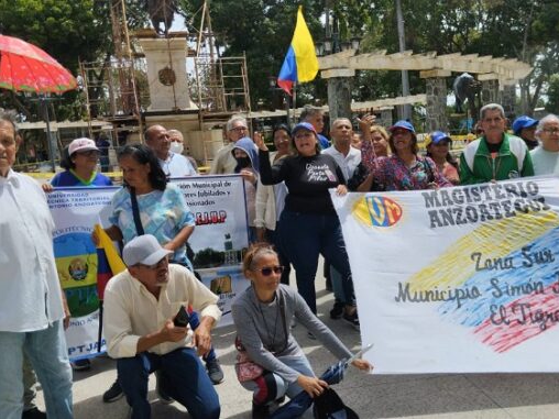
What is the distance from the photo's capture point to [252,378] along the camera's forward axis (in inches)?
129

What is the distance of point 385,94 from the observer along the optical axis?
1578 inches

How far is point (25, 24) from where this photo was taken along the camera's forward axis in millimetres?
28263

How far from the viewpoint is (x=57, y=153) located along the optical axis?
126 ft

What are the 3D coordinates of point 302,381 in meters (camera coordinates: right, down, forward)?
(0.12, 0.90, 3.06)

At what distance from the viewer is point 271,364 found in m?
3.23

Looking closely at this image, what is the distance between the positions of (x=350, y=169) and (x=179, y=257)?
196 cm

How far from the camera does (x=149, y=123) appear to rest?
19896mm

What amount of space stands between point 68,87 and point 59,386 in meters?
2.55

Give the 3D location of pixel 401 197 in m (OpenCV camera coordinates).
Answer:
(0.88, -0.09, 4.19)

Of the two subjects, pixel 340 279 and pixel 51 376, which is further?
pixel 340 279

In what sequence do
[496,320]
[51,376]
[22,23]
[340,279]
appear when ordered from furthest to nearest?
[22,23] > [340,279] > [496,320] > [51,376]

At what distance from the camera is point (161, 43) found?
19715 mm

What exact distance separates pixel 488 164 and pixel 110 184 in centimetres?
298

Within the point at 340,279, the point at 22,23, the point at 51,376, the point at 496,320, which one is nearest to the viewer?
the point at 51,376

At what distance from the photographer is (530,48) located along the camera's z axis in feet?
103

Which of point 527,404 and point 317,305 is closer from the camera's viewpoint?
point 527,404

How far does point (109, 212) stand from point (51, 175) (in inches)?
436

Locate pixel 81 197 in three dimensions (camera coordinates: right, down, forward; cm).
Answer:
(-145, -9, 437)

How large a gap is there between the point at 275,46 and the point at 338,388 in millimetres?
32106

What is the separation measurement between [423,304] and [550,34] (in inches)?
1182

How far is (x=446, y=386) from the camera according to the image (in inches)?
144

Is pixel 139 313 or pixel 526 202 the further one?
pixel 526 202
